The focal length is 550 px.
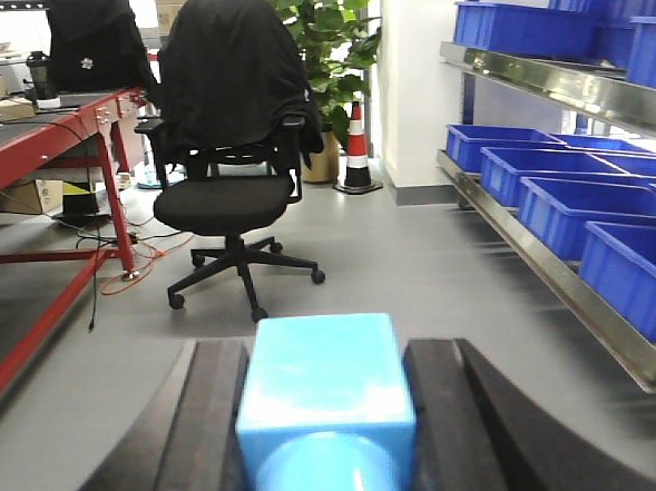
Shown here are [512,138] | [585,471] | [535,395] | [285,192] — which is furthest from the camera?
[512,138]

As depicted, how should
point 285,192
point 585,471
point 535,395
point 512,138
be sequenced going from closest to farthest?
point 585,471 → point 535,395 → point 285,192 → point 512,138

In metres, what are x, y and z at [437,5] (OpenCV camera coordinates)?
(0.562, -1.241, 2.836)

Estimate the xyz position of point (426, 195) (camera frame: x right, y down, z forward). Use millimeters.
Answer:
(571, -291, 3213)

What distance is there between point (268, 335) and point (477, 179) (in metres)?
2.492

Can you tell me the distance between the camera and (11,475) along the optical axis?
4.903ft

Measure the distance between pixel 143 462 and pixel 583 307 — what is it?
1608 millimetres

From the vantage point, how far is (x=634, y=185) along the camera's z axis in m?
1.852

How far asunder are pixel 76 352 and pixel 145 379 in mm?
373

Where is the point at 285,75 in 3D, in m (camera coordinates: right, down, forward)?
(-0.158, -0.642, 2.065)

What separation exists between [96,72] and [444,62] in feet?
5.689

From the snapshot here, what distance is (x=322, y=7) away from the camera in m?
3.077

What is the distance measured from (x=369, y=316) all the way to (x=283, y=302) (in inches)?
86.29

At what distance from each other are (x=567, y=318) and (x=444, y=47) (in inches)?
58.49

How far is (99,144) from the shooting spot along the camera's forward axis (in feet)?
7.625

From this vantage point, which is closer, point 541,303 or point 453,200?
point 541,303

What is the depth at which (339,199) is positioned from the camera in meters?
3.406

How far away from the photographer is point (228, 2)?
2.035 m

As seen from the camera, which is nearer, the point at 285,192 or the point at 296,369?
the point at 296,369

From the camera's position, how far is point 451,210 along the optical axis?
2917 mm

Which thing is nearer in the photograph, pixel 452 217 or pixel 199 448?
pixel 199 448

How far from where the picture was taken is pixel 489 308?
2178 millimetres

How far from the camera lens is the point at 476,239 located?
2.801m
